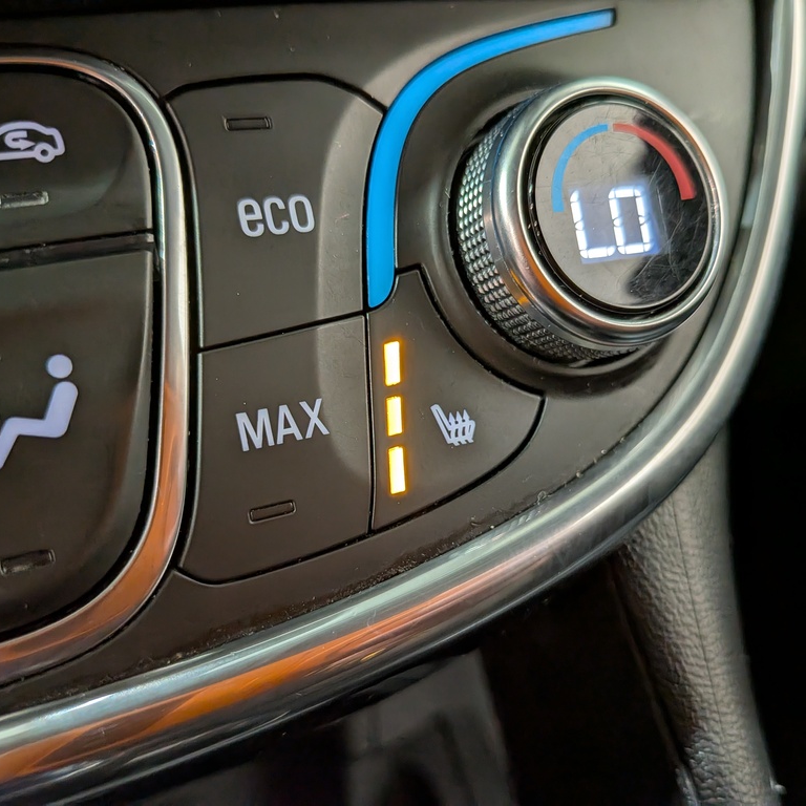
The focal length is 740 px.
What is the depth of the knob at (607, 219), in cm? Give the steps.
Edges: (590, 79), (590, 362)
Real size ≈ 4.3 cm
Apparent size = 362 - 79 = 283 px
Depth = focal length * real size / apparent size = 740 * 4.3 / 283 = 11.2 cm
